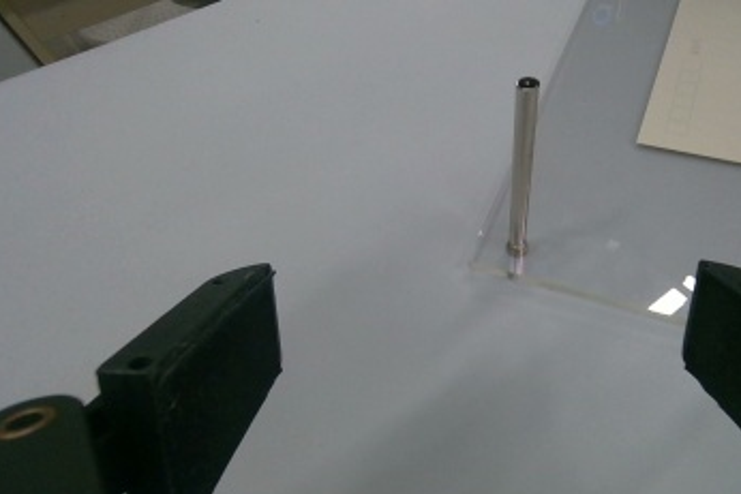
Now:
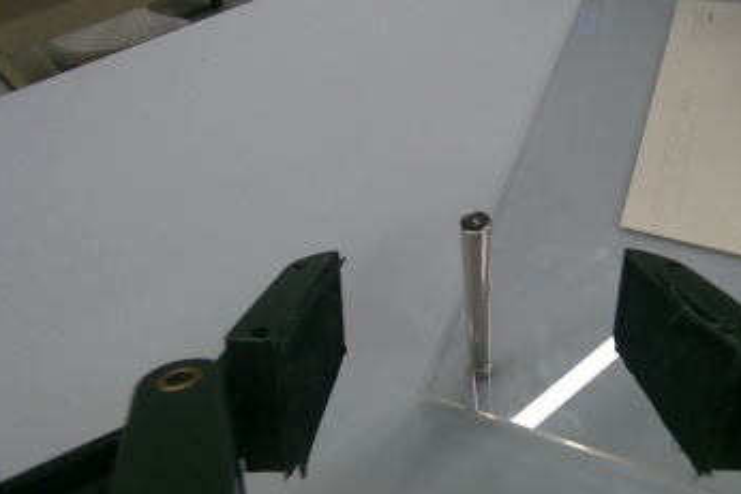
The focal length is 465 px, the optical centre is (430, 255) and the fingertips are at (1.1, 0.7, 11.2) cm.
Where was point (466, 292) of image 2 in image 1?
[514, 159]
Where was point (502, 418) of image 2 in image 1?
[538, 283]
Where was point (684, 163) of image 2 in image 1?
[693, 95]
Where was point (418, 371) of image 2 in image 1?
[465, 250]
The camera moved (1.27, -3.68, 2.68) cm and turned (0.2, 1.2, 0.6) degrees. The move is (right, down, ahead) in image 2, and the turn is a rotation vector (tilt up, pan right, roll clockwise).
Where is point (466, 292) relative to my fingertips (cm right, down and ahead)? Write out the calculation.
In image 1: (514, 159)
Lens distortion: small
Without the rotation = (514, 159) rotated by (-0.2, -1.2, -0.6) degrees = (503, 160)
Parallax in y = 160 − 292 = -132 px
Pixels from centre = 160 − 255 = -95 px
Depth = (focal length × move down − pixels from centre × move ahead) ÷ parallax = (465 × (-3.68) − (-95) × 2.68) ÷ (-132) = (-1711.2 − (-254.6)) ÷ (-132) = -1456.6 ÷ (-132) = 11.0 cm
Right of the camera = (x − centre x) × depth ÷ focal length = (466 − 430) × 11.0 ÷ 465 = 0.9 cm
Down from the camera = (y − centre y) × depth ÷ focal length = (292 − 255) × 11.0 ÷ 465 = 0.9 cm
From the fingertips = (right, down, depth) − fingertips = (0.9, 0.9, 11.0) − (1.1, 0.7, 11.2) = (-0.2, 0.2, -0.2) cm
Would closing now pinch that exact spot? yes
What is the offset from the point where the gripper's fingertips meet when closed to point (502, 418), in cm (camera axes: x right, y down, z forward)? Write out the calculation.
In image 1: (538, 283)
Lens distortion: small
Without the rotation = (538, 283) rotated by (-0.2, -1.2, -0.6) degrees = (528, 283)
Parallax in y = 283 − 418 = -135 px
Pixels from centre = 283 − 255 = 28 px
Depth = (focal length × move down − pixels from centre × move ahead) ÷ parallax = (465 × (-3.68) − 28 × 2.68) ÷ (-135) = (-1711.2 − 75.04) ÷ (-135) = -1786.24 ÷ (-135) = 13.2 cm
Right of the camera = (x − centre x) × depth ÷ focal length = (502 − 430) × 13.2 ÷ 465 = 2.0 cm
Down from the camera = (y − centre y) × depth ÷ focal length = (418 − 255) × 13.2 ÷ 465 = 4.6 cm
From the fingertips = (right, down, depth) − fingertips = (2.0, 4.6, 13.2) − (1.1, 0.7, 11.2) = (0.9, 3.9, 2.0) cm
Would closing now pinch that exact spot? no
